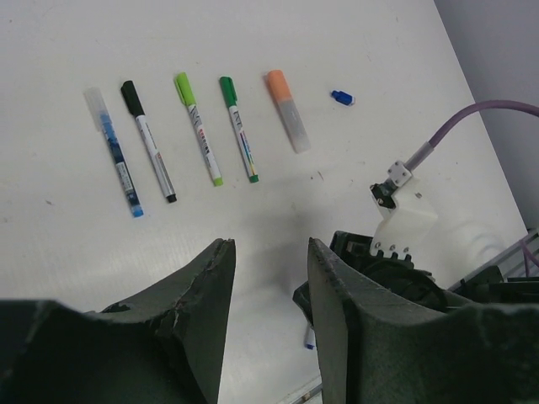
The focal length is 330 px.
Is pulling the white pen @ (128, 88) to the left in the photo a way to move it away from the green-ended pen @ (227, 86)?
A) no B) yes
B
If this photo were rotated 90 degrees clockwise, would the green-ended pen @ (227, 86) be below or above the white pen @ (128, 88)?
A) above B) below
B
